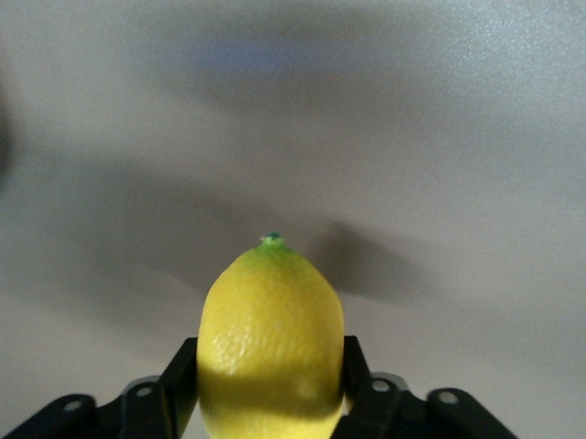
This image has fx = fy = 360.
### From where this photo was taken, how far away is the surface at x=86, y=396? Use cm.
10.8

### distance from camera to the lemon located at x=269, y=344? Use cm.
11.1

### camera-to-surface at x=22, y=165 minus camera-to-surface at x=237, y=308? Use cm.
8.1

### How do the surface at x=133, y=353 and the surface at x=212, y=119 compare, which is closer to the camera?
surface at x=212, y=119

### What's the range from the camera to the surface at x=318, y=18? Use cm.
13.7

### Depth to the surface at x=376, y=90, please. Use cm.
14.4

### Tell me how far it is between the surface at x=133, y=353 and the lemon located at x=269, y=344. Use cm.
19.2

